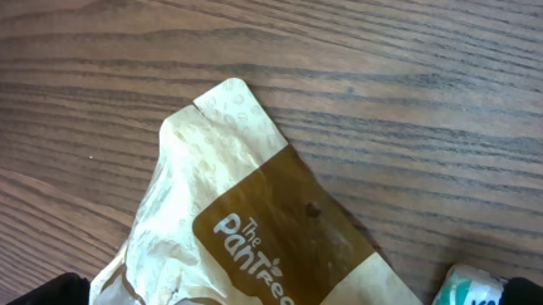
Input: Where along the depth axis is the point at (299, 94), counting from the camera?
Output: 21.0 cm
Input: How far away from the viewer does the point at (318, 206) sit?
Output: 20.1 cm
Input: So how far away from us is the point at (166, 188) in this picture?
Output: 19.6 cm
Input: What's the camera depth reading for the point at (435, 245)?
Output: 19.2 cm
